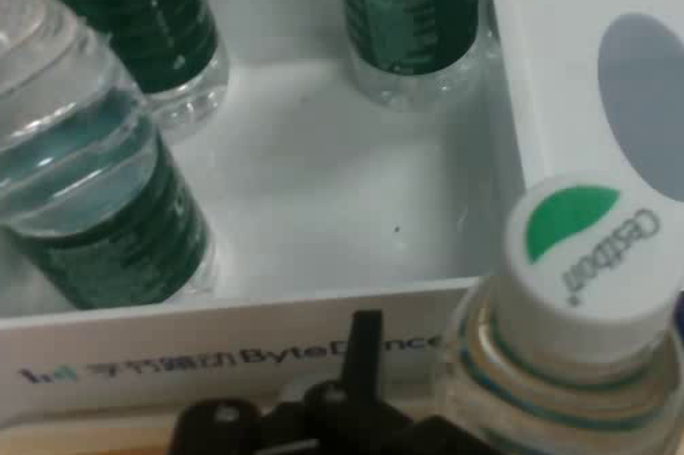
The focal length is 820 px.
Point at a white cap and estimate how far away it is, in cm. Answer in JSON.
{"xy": [594, 250], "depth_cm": 14.3}
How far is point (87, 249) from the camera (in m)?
0.271
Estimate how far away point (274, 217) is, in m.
0.371
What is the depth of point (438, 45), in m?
0.355
